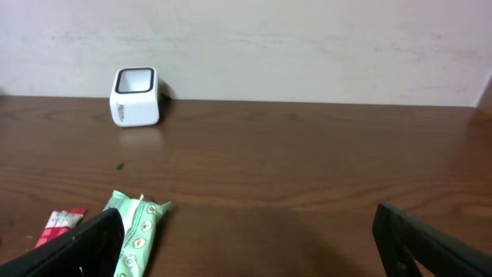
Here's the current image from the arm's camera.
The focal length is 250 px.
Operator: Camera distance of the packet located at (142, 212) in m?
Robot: 0.273
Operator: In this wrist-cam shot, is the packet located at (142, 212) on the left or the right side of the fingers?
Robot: left
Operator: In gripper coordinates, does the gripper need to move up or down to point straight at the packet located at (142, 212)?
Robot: down
